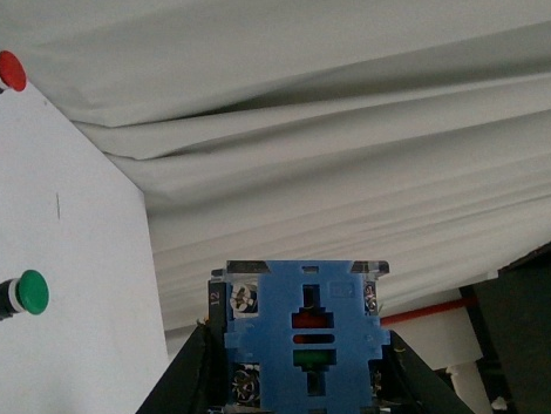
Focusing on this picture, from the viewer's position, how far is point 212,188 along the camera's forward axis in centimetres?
90.9

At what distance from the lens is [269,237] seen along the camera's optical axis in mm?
1123

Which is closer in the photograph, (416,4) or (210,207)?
(416,4)

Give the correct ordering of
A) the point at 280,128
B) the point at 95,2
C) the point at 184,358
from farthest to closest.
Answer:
1. the point at 280,128
2. the point at 95,2
3. the point at 184,358

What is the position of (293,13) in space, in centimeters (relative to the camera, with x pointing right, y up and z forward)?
(2.0, 22.2, 55.0)

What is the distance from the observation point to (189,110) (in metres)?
0.688

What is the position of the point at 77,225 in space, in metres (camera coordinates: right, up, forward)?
(-0.270, -0.026, 0.623)

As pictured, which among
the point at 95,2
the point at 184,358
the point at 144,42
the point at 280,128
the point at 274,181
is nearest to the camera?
the point at 184,358

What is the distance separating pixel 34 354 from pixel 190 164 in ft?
1.420

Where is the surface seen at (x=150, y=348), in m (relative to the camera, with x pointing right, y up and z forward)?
(-0.213, -0.242, 0.775)

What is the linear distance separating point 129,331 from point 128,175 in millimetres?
280

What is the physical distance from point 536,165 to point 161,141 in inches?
33.43

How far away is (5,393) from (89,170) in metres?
0.381

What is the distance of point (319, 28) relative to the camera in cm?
57.9

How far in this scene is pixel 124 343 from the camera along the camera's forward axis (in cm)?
68.3

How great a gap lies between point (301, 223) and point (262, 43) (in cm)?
57.3

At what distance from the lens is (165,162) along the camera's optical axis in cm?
79.7

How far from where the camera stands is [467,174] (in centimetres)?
106.3

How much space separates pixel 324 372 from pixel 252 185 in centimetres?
86.5

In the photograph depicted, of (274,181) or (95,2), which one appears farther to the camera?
(274,181)

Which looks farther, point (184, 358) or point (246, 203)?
point (246, 203)

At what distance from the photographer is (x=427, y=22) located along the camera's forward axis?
0.603m

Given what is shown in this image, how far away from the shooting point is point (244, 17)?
0.541m
